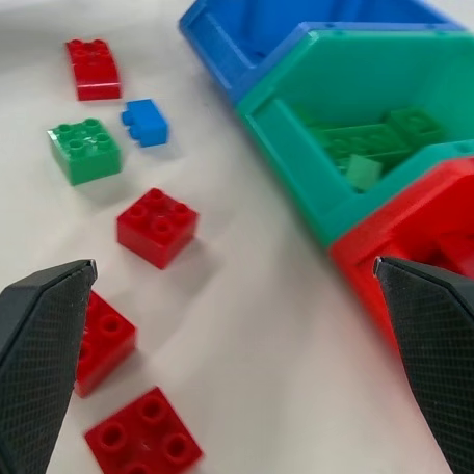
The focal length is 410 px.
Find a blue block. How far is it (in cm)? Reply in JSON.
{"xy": [147, 125], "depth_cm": 26.7}
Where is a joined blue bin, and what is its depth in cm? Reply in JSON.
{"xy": [260, 26], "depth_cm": 32.8}
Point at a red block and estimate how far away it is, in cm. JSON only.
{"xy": [145, 447], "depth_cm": 14.2}
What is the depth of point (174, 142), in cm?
28.2
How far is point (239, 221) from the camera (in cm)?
24.2
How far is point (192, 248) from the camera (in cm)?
22.6
